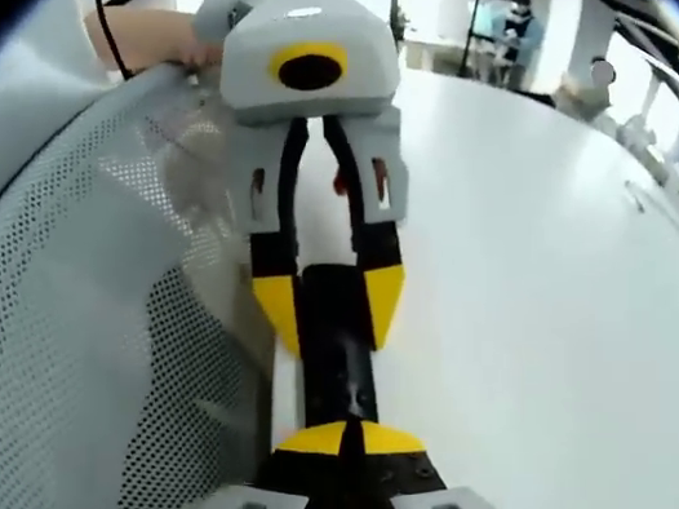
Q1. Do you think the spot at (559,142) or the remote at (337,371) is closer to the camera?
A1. The remote at (337,371)

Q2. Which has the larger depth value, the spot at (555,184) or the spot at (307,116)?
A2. The spot at (555,184)

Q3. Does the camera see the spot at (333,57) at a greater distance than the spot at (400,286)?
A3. No

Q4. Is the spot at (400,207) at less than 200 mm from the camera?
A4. Yes

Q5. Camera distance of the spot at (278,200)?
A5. 128 mm

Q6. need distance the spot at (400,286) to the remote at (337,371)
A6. 54 mm

